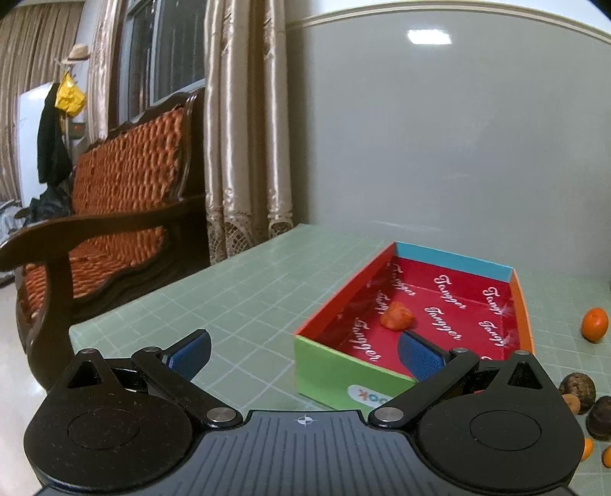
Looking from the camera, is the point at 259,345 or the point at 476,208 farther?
the point at 476,208

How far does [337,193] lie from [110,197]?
96.4 centimetres

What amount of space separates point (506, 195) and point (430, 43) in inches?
13.63

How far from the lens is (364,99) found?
21.13 inches

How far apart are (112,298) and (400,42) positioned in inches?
34.61

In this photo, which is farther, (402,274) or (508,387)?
(402,274)

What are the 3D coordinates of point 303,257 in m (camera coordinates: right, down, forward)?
(-0.002, -0.010, 0.462)

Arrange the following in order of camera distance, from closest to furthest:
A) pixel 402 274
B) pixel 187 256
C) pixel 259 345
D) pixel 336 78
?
pixel 259 345
pixel 402 274
pixel 336 78
pixel 187 256

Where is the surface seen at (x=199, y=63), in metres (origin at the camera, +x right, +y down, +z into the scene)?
(-0.505, -0.955, 1.052)

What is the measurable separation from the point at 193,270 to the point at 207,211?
188 millimetres

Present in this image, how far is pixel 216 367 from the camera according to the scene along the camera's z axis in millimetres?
225

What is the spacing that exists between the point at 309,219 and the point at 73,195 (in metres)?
1.78

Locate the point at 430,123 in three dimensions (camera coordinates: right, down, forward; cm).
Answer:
(25.0, -27.8, 47.9)

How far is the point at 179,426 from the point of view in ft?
0.17

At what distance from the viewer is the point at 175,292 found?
1.147 feet

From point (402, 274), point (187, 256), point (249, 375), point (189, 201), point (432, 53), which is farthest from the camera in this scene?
point (187, 256)

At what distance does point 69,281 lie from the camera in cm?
45.3

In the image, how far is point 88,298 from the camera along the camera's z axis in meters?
0.52

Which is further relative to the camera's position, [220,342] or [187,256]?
[187,256]

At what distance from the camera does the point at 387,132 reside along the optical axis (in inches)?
21.09

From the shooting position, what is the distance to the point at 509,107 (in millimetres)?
373

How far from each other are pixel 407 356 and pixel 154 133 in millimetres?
954

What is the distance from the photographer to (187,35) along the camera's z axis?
1030mm
